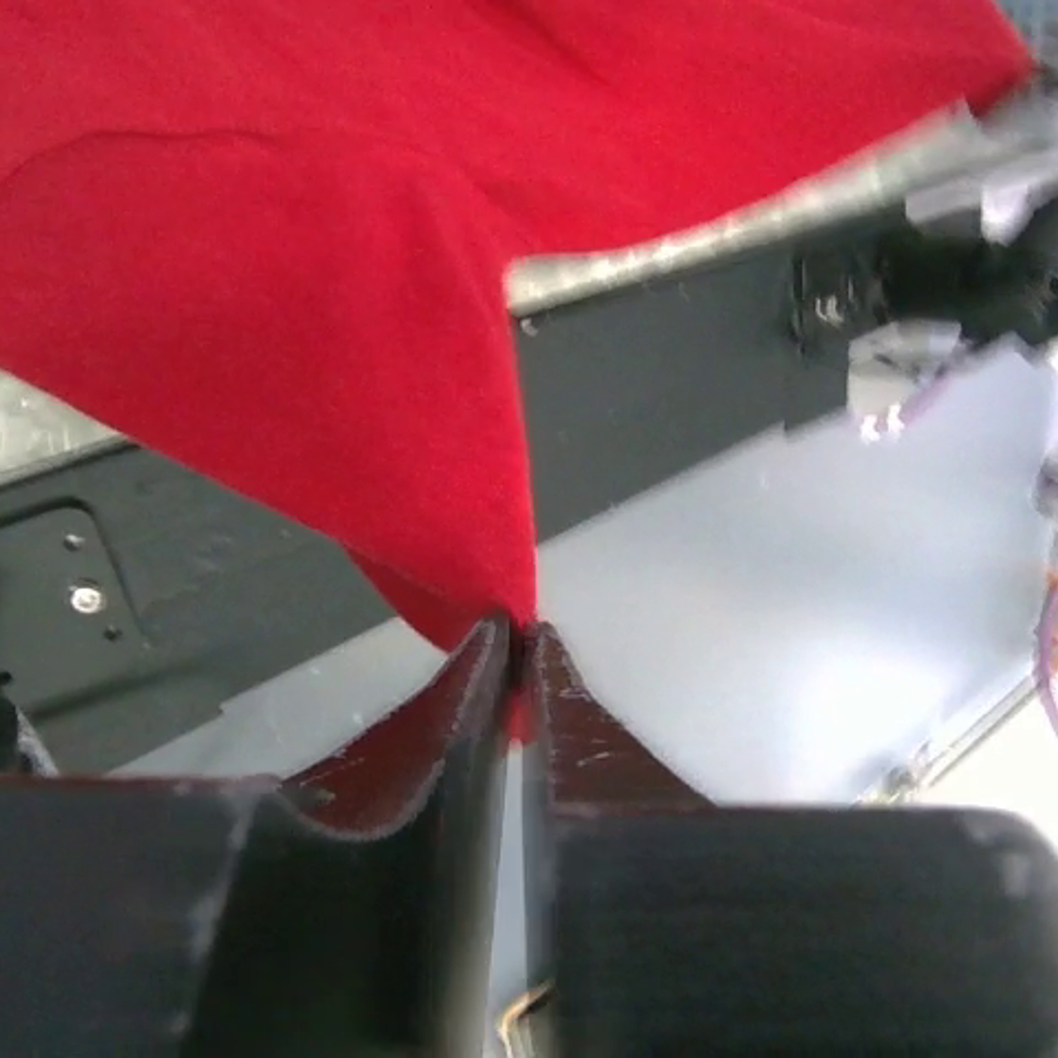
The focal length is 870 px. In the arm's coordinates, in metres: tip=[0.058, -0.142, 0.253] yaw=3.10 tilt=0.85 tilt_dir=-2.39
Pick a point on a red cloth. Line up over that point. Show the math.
Red cloth: pixel (230, 221)
Spot straight below the gripper: (145, 420)
Error right in the picture: about 0.027 m
Error up in the picture: about 0.072 m
Picture right, in the arm's axes = (cos(yaw), sin(yaw)) = (cos(3.10), sin(3.10)) = (-0.999, 0.042)
Picture up, in the arm's axes = (-sin(yaw), cos(yaw)) = (-0.042, -0.999)
Move = error right * picture right + error up * picture up = 0.027 * (-0.999, 0.042) + 0.072 * (-0.042, -0.999) = (-0.030, -0.071) m
New position = tip + move = (0.058, -0.142) + (-0.030, -0.071) = (0.028, -0.213) m
Distance to move = sqrt((-0.030)^2 + (-0.071)^2) = 0.077 m
Lined up to begin with (within 0.02 m)? 0.077 >= 0.02, so no
